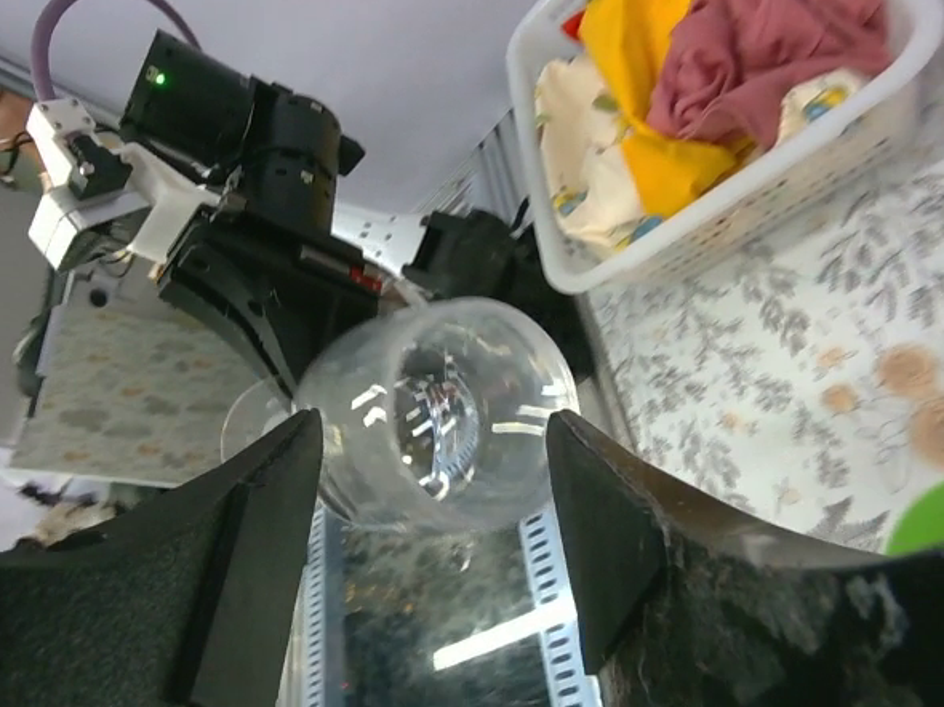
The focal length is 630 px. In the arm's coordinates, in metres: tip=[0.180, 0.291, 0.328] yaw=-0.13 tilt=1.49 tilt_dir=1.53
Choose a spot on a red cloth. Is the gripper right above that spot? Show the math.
Red cloth: at (781, 15)
Going straight down, the gripper lands at: (920, 586)
Error right in the image ≈ 0.076 m, after correcting for the viewing angle (in raw pixels, the point is left of the landing spot)
Error up in the image ≈ 0.293 m
Image right, in the arm's axes = (cos(yaw), sin(yaw)) = (cos(-0.13), sin(-0.13)) = (0.992, -0.130)
Image up, in the arm's axes = (-sin(yaw), cos(yaw)) = (0.130, 0.992)
Move = error right × image right + error up × image up = 0.076 × (0.992, -0.130) + 0.293 × (0.130, 0.992) = (0.113, 0.281) m
Goal = tip + move = (0.180, 0.291) + (0.113, 0.281) = (0.293, 0.572) m
Length of the move = √(0.113² + 0.281²) = 0.303 m
Lined up (within 0.02 m)? 0.303 ≥ 0.02, so no
